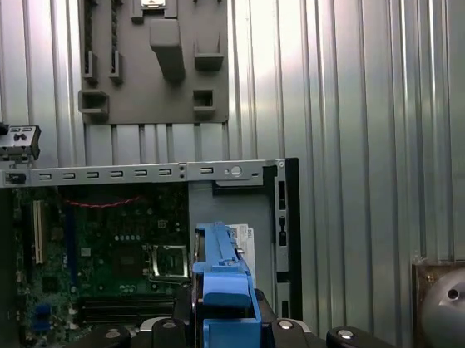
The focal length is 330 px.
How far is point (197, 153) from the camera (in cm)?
47.2
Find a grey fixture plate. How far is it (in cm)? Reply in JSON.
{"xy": [152, 47], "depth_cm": 33.0}
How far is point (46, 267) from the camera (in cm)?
45.7
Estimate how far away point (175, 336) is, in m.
0.101
